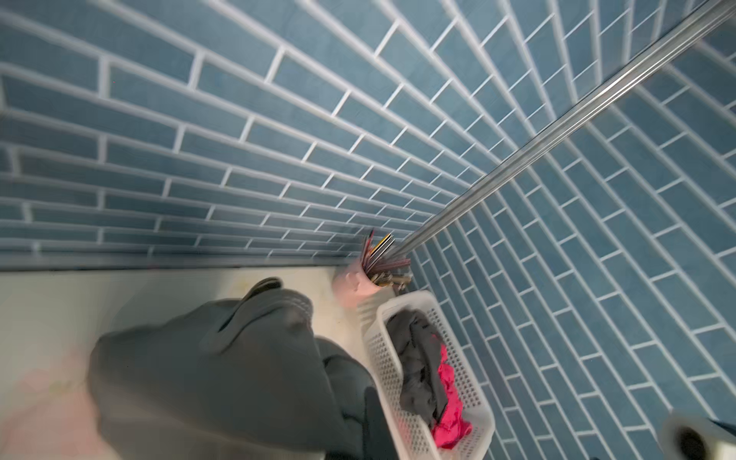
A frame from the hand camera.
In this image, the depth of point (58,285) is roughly 35.0 cm.
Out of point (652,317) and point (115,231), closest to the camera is point (115,231).
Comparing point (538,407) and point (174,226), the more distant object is point (538,407).
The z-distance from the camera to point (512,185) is 65.4 cm.
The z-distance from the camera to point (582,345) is 55.1 cm.
